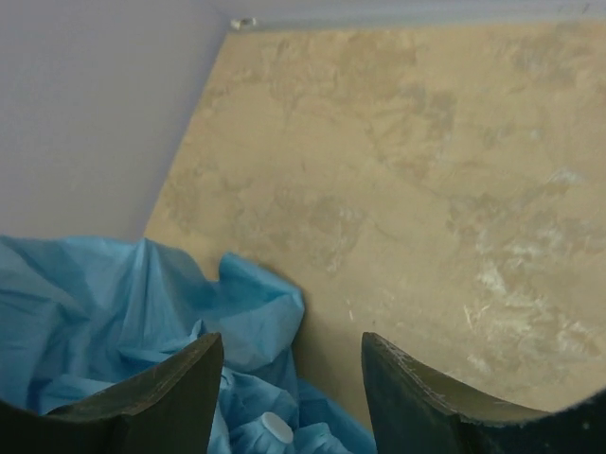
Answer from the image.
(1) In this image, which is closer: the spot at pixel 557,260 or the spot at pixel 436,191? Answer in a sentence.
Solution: The spot at pixel 557,260 is nearer the lens.
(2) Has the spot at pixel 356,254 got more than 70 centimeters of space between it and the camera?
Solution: Nope.
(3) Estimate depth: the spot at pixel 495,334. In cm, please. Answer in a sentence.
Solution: Its depth is about 34.0 centimeters.
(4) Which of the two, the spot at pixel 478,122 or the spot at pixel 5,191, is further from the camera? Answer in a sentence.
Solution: The spot at pixel 5,191 is further.
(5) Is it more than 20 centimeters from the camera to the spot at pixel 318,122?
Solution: Yep.
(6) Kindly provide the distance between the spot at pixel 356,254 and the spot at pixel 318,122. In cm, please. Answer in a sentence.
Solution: It's about 18.4 centimeters.
